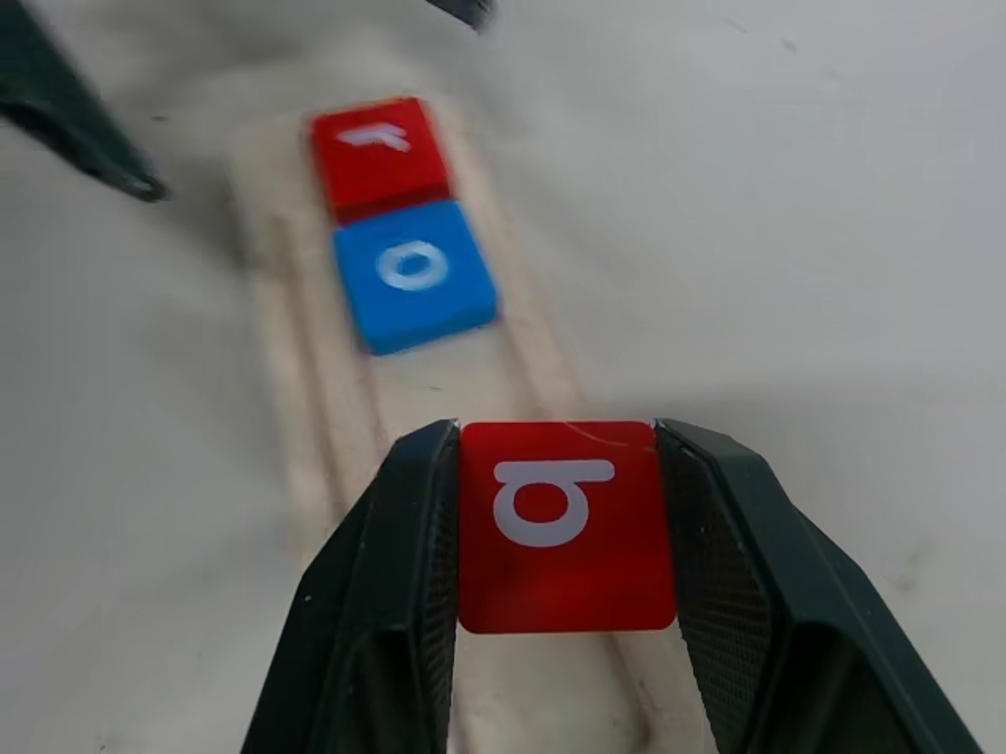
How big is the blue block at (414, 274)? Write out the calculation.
Actual size ≈ 3.0 cm
Edge pixels: (347, 296), (479, 255)
Apparent size = √((479 − 347)² + (296 − 255)²) = 138 px
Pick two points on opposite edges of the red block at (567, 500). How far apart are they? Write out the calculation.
Actual size ≈ 2.9 cm
Edge pixels: (567, 423), (567, 630)
Apparent size = 630 − 423 = 207 px
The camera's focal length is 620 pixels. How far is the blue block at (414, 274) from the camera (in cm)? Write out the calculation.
Depth = focal length × actual size / apparent size = 620 × 3.0 / 138 = 13.5 cm
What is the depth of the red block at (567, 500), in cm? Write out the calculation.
Depth = focal length × actual size / apparent size = 620 × 2.9 / 207 = 8.7 cm
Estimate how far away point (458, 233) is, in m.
0.140
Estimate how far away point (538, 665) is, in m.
0.107
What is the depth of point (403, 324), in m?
0.129
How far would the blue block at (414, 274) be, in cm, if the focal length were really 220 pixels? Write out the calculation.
Depth = focal length × actual size / apparent size = 220 × 3.0 / 138 = 4.8 cm
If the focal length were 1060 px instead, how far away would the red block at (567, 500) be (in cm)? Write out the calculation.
Depth = focal length × actual size / apparent size = 1060 × 2.9 / 207 = 14.9 cm
